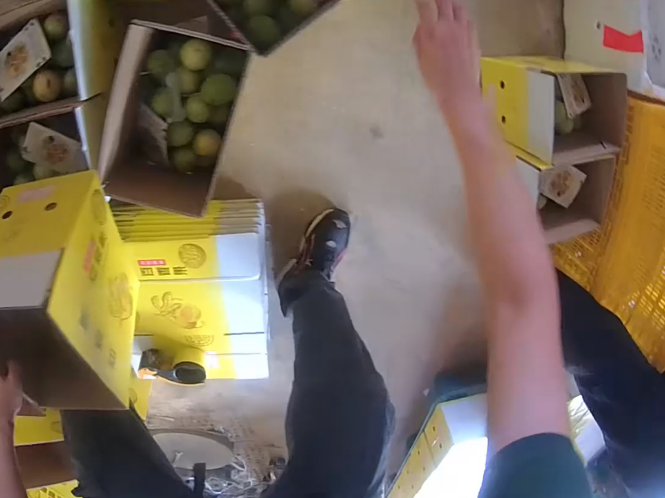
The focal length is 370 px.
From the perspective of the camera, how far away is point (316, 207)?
0.86 metres

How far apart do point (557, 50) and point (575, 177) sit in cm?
38.7

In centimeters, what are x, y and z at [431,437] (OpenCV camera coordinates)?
(37.9, 68.3, 118.9)

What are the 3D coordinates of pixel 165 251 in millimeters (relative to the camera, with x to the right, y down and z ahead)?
(-327, 9, 681)

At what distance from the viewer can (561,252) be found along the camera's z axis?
1000 millimetres

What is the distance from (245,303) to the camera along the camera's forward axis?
0.77m

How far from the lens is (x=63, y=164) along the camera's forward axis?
0.53 m

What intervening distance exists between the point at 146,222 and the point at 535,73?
2.703 feet

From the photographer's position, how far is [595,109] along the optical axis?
2.404 feet

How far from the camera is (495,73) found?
2.346ft

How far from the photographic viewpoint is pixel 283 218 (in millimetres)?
856

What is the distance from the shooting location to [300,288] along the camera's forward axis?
0.76m

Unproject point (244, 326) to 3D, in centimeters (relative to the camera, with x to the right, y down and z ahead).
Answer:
(-19.4, 17.9, 81.5)

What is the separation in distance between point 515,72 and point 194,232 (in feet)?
2.46

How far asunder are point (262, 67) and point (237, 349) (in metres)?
0.64

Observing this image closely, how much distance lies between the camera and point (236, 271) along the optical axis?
730 mm
